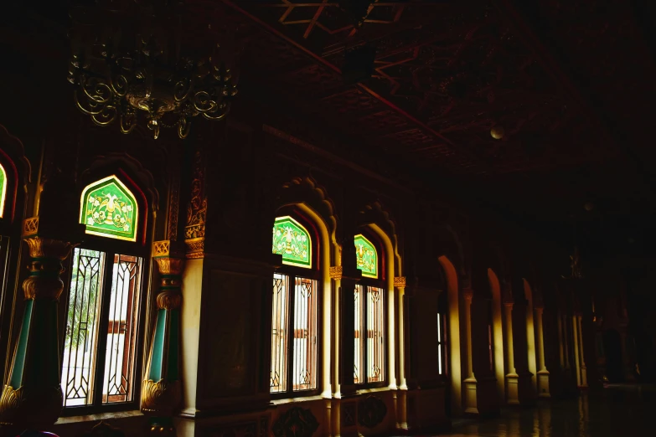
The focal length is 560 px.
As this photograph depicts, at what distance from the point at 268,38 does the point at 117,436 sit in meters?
3.93

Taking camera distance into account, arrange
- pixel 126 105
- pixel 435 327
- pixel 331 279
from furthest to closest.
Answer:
pixel 435 327, pixel 331 279, pixel 126 105

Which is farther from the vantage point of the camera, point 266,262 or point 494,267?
point 494,267

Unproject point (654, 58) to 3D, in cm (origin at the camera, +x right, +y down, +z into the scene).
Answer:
(336, -165, 580)

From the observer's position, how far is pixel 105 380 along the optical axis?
5.27 meters

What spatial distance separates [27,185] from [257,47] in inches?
98.5

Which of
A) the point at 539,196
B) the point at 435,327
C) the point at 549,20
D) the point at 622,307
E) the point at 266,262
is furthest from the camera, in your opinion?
the point at 622,307

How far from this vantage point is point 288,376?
23.2 ft

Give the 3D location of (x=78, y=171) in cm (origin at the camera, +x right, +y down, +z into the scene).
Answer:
(-224, -42, 505)

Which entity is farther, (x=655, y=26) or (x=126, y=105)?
(x=655, y=26)

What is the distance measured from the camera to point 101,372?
5.21 m

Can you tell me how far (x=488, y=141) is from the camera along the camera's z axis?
8352mm

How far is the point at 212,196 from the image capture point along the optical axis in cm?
594

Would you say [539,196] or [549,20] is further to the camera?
[539,196]

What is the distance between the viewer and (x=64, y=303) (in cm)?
500

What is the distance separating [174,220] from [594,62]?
473cm

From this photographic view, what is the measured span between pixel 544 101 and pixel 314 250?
3552mm

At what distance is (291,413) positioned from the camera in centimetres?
684

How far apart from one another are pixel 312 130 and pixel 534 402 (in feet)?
30.3

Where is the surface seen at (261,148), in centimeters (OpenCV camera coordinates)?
(-79, -83, 672)

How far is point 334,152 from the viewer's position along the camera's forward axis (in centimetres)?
788

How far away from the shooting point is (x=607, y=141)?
26.7 ft

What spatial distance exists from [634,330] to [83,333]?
19565mm
